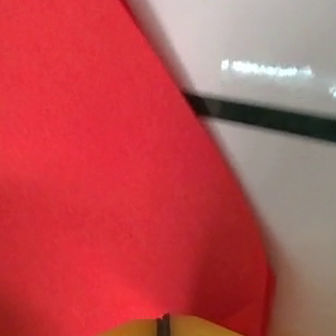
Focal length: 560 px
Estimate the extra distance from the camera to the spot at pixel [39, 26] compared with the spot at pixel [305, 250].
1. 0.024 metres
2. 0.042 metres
1.
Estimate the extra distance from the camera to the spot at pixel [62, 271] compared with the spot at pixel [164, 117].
0.024 metres
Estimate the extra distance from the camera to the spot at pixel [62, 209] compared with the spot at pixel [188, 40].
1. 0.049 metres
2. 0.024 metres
2.
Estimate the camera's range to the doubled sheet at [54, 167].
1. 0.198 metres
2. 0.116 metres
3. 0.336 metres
2.
